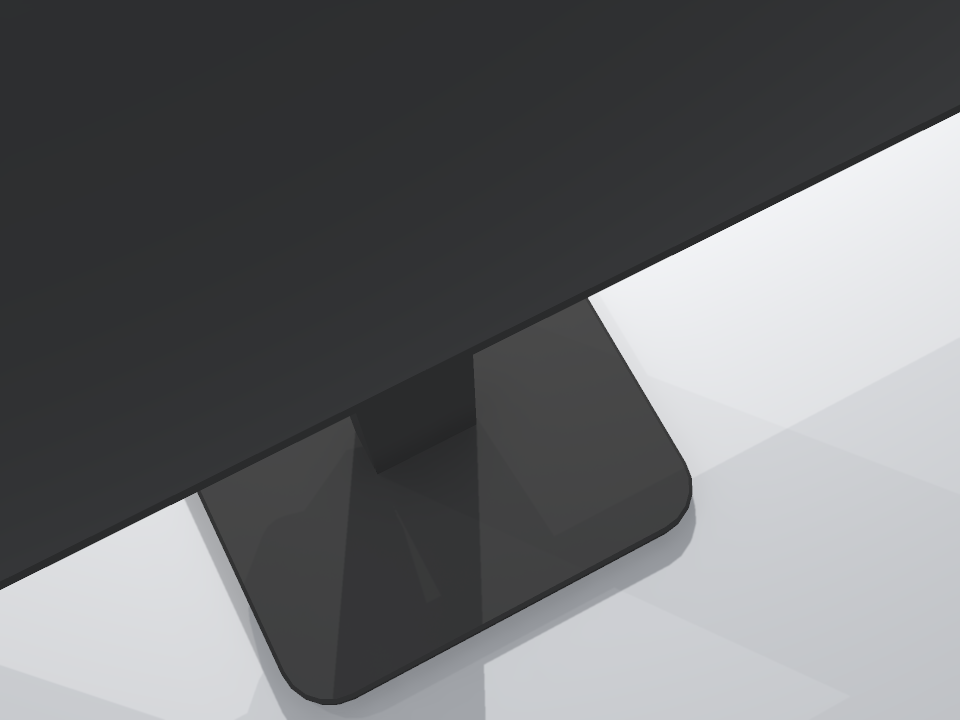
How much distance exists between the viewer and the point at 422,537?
0.632m

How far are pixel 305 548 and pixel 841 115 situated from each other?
1.050 ft

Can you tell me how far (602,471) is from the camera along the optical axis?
64.2 cm

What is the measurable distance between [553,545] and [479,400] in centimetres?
8.2

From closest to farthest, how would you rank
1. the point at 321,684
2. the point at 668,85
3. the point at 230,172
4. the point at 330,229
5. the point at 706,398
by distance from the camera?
the point at 230,172 → the point at 330,229 → the point at 668,85 → the point at 321,684 → the point at 706,398

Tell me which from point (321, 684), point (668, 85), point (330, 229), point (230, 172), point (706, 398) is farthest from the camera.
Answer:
point (706, 398)

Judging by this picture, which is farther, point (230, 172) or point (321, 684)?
point (321, 684)

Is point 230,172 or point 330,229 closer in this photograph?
point 230,172

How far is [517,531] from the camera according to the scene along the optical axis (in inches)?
24.92

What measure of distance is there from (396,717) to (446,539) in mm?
86

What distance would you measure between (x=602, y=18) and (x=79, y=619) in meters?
0.430

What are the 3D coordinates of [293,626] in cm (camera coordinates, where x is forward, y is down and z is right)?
(61.9, 12.6, -8.8)

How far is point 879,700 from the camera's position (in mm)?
615

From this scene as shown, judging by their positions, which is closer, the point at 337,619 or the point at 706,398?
the point at 337,619

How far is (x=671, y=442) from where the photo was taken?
0.647m

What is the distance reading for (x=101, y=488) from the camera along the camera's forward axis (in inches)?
17.68

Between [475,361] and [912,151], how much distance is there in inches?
10.51

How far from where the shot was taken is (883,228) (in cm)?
69.4

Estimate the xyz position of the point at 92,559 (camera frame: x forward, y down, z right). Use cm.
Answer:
(64.1, 9.8, -19.0)

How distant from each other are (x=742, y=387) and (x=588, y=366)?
80 millimetres

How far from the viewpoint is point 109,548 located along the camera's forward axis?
25.30 inches

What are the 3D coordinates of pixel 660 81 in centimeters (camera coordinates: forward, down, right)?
(38.1, -8.1, 5.3)

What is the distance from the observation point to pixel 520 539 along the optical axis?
0.632m
